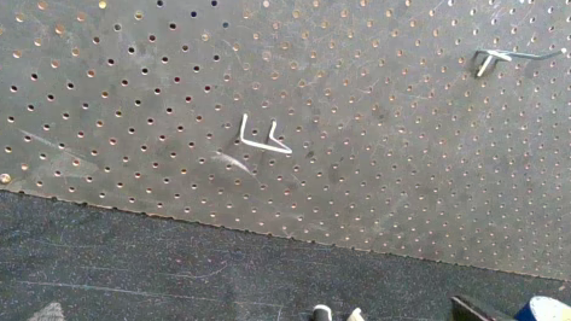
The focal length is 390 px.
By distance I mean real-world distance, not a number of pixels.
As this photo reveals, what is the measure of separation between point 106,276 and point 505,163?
1.397 ft

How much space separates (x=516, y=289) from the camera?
517mm

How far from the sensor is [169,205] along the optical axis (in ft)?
1.179

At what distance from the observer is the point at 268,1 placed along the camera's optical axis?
1.019 feet

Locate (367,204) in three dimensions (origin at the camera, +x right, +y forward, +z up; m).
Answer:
(0.087, 0.428, -0.048)

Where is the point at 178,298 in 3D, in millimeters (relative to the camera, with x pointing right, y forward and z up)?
(-82, 286, -105)

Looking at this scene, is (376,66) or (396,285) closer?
(376,66)

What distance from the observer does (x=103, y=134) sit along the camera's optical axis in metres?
0.314

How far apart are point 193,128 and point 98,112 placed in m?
0.079

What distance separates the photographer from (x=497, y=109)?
0.423 meters

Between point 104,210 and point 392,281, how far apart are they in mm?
302

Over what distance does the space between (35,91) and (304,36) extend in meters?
0.218

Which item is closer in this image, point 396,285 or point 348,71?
point 348,71

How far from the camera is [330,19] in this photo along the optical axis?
33.2 cm

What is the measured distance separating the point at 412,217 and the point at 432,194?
34 millimetres

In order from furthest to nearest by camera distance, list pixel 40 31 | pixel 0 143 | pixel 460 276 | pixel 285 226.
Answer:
pixel 460 276
pixel 285 226
pixel 0 143
pixel 40 31

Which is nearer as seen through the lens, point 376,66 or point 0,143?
point 0,143

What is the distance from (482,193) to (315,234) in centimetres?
20.1

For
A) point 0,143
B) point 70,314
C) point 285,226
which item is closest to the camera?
point 70,314

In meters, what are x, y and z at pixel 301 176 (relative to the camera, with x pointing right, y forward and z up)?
(0.014, 0.388, -0.016)

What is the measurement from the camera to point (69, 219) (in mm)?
311

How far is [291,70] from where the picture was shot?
0.340m

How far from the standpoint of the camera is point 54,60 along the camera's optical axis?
0.281 m
